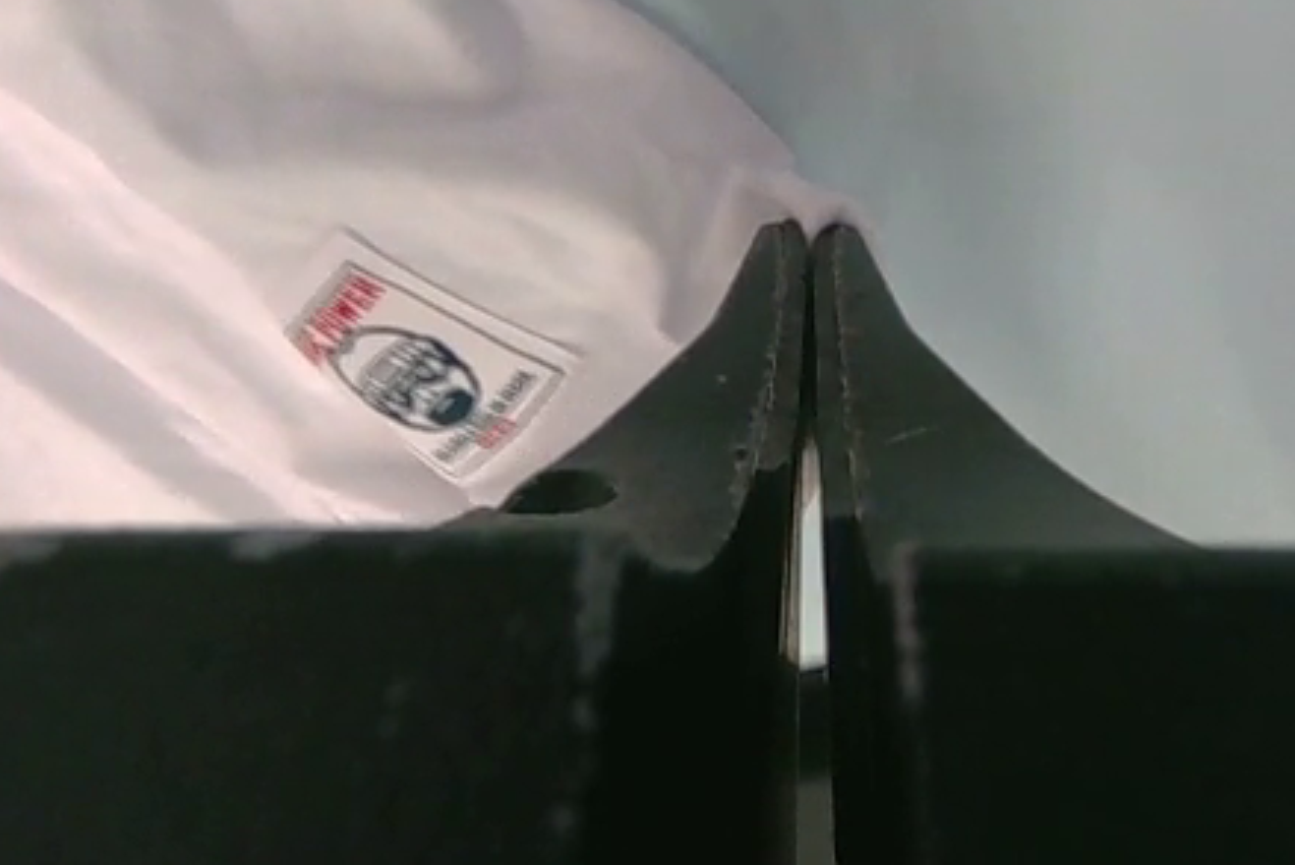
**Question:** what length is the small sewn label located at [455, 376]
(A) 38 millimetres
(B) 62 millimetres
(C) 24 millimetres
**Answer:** (A)

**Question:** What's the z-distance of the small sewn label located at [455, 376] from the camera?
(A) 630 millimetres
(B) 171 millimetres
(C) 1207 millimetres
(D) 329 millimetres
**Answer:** (B)

